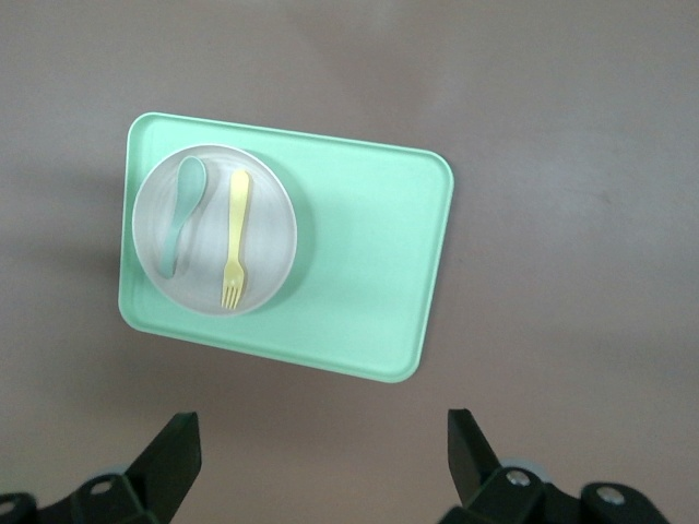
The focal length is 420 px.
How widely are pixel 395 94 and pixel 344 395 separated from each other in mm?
353

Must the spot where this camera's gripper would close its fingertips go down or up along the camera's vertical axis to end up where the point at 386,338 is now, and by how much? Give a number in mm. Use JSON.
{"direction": "down", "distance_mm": 28}

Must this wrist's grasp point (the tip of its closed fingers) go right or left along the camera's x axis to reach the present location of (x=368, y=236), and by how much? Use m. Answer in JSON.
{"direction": "right", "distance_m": 0.029}

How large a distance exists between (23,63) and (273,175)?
0.34m

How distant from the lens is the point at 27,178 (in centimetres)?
52.8

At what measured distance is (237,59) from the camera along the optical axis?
0.47 m

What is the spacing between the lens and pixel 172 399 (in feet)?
1.80

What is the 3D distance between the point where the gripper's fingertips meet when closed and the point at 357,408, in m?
0.37

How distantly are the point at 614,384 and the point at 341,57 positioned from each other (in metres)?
0.47

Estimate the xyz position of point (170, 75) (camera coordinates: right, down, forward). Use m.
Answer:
(-0.208, -0.216, 0.482)

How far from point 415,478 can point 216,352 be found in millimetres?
293

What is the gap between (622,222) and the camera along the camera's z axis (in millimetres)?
439

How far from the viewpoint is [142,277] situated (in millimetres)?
524

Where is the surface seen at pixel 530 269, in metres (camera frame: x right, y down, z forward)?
(0.194, 0.006, 0.460)

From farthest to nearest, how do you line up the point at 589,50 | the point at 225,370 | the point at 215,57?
the point at 225,370, the point at 215,57, the point at 589,50

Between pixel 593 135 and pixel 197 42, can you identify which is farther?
pixel 197 42

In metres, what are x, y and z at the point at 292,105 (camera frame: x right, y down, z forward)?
(-0.067, -0.176, 0.468)

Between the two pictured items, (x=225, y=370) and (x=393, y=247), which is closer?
(x=393, y=247)

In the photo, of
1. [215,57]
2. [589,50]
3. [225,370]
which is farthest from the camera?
[225,370]

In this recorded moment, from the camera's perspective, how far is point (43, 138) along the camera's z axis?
0.52 m

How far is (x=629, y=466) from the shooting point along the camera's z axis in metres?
0.48

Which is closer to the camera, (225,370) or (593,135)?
(593,135)

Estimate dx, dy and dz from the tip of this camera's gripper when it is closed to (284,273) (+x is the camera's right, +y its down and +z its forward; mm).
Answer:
(-67, -49, 320)

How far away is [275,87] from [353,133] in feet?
0.33

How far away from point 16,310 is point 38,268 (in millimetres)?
72

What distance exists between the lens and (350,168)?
468 mm

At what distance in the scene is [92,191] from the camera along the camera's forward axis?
0.52 meters
